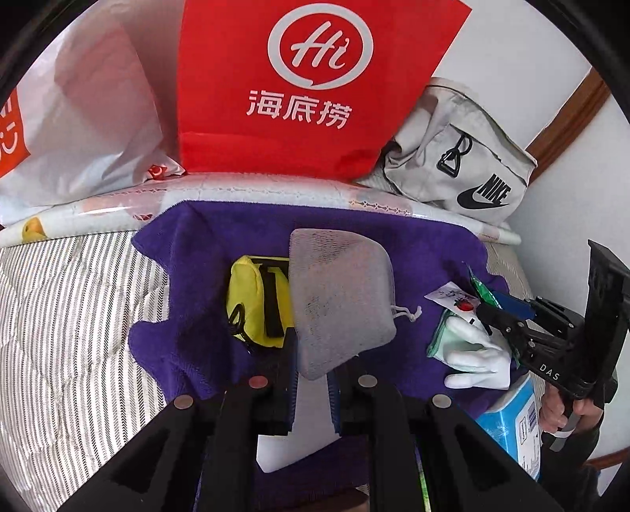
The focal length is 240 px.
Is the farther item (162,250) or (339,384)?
(162,250)

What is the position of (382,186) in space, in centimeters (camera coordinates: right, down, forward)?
(10.1, -12.6, 31.8)

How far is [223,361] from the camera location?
0.455 ft

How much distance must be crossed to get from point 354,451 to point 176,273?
0.547ft

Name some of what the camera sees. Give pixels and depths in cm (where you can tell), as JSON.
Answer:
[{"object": "white glove", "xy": [477, 354], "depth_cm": 17.8}, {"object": "rolled printed sheet", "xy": [275, 193], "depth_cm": 19.5}, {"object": "yellow mesh pouch", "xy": [256, 299]}, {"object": "red paper bag", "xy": [310, 86], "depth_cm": 16.3}, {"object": "grey mesh drawstring pouch", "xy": [338, 299]}, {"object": "purple towel", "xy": [205, 275], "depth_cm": 14.7}]

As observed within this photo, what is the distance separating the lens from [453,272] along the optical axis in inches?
10.37

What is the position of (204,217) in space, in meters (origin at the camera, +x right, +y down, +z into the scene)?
(-0.079, -0.042, 0.164)

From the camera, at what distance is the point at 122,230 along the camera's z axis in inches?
6.41

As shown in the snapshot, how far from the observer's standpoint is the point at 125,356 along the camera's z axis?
0.430 ft

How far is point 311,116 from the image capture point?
0.633ft

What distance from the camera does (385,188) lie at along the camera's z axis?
1.041ft

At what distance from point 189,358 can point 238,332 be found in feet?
0.114

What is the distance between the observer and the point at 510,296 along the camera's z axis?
18.9 centimetres

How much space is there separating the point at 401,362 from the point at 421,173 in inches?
9.10

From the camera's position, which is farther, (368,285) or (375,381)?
(368,285)

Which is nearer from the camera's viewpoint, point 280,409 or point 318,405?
point 280,409

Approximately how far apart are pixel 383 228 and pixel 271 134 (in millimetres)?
145

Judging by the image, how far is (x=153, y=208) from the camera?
15.8cm
